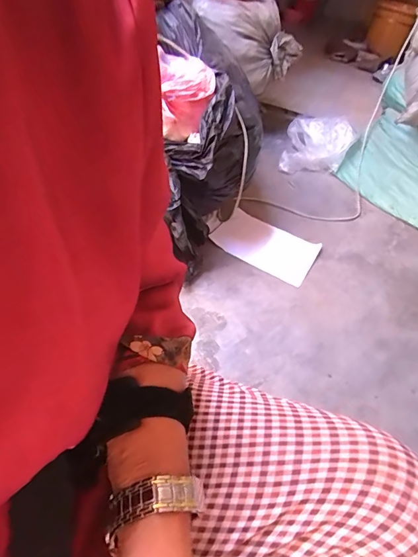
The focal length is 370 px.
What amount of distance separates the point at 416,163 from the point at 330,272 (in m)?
0.598

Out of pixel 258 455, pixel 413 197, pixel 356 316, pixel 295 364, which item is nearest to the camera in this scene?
pixel 258 455

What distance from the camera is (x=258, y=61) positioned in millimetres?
1423

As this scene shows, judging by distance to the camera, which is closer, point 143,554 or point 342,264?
point 143,554

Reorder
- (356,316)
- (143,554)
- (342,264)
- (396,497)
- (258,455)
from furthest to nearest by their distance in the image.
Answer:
(342,264) > (356,316) > (258,455) > (396,497) > (143,554)

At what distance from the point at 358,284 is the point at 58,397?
3.307 ft

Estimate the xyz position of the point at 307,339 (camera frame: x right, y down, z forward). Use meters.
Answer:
(0.228, 0.142, 0.869)

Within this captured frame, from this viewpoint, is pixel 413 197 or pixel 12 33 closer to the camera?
pixel 12 33

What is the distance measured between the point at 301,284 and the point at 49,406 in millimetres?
936

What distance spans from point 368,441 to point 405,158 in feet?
4.430

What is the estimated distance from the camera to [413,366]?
2.918 feet

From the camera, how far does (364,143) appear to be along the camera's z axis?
148.7 centimetres

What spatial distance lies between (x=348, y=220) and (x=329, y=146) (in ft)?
1.089

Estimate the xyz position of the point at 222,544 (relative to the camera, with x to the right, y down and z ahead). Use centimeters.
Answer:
(0.9, 17.2, 24.1)

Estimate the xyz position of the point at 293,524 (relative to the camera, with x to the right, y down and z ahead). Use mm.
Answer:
(55, 159, 242)

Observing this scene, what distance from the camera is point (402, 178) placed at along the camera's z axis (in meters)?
1.326

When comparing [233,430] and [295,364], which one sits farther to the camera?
[295,364]

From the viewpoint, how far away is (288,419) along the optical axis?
290 millimetres

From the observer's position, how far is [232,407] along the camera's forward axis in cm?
30.7

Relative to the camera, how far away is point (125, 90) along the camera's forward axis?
6.49 inches

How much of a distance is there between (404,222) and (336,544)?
1.249m

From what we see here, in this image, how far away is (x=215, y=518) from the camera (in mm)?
248

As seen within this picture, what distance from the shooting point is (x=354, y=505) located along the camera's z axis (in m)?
0.240
